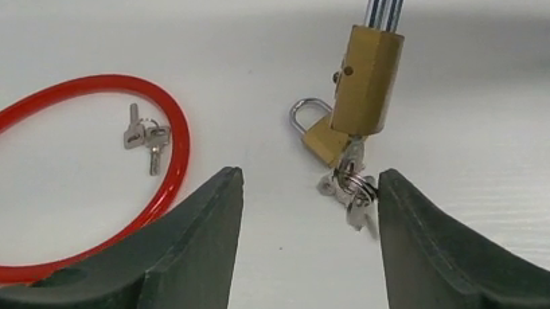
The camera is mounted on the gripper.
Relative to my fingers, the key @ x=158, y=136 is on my left.
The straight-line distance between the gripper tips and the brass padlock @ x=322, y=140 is 0.212 m.
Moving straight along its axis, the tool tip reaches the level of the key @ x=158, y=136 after 0.157 m.
